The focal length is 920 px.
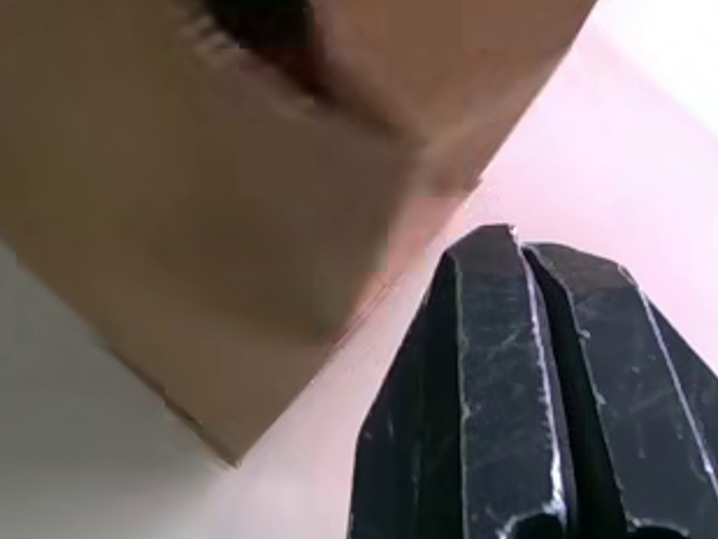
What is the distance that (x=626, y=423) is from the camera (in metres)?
0.064

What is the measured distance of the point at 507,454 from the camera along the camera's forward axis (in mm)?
62

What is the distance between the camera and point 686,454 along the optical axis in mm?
62

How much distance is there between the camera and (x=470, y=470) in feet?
0.201

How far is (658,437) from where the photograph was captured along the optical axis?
6.3 cm

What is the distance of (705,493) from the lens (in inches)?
2.37

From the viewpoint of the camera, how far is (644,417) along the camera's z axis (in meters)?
0.065

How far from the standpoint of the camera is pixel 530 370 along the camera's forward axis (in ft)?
0.223

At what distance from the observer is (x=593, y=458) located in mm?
63
